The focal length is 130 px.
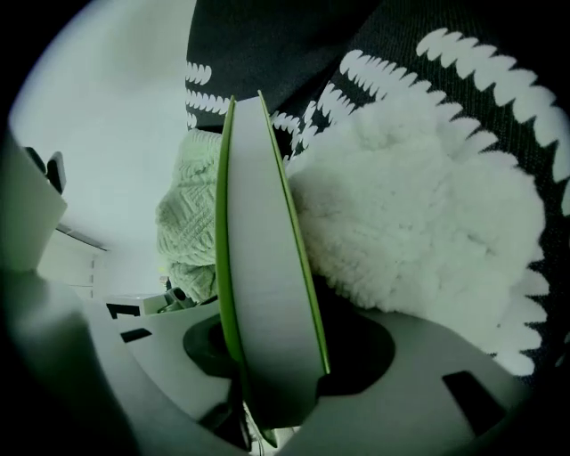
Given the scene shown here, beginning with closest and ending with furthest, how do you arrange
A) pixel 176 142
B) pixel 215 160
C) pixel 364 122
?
pixel 364 122, pixel 215 160, pixel 176 142

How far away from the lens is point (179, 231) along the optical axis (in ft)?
0.678

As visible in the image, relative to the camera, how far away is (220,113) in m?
0.240

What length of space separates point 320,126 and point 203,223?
252 millimetres

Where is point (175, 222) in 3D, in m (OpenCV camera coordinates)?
(-0.205, -0.012, 0.209)

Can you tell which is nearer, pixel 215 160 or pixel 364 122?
pixel 364 122

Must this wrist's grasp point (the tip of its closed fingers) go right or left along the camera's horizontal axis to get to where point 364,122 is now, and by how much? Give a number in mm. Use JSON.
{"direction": "right", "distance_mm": 73}

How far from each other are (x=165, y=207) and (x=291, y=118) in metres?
0.339

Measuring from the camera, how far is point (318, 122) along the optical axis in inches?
7.10

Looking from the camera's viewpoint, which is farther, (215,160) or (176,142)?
(176,142)

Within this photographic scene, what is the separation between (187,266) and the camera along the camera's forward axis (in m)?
0.235

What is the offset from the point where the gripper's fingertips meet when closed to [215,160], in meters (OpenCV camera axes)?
(-0.134, -0.190, 0.130)

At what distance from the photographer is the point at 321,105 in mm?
167

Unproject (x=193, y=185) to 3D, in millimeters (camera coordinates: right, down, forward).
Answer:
(-185, -86, 233)

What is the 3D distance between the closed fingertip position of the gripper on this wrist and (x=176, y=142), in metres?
0.566

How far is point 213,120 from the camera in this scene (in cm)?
25.5

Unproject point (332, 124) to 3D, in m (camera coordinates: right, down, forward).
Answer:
(0.065, -0.145, 0.154)

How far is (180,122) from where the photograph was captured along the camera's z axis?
28.3 cm

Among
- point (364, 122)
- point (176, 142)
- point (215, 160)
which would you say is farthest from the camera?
point (176, 142)

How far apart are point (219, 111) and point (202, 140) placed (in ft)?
0.259

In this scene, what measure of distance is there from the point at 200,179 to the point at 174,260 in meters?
0.178

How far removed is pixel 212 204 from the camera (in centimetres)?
21.4

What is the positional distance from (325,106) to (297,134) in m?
0.130

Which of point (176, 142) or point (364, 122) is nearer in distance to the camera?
point (364, 122)

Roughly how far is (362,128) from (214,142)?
0.283 meters

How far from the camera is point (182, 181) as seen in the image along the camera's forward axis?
25.5cm
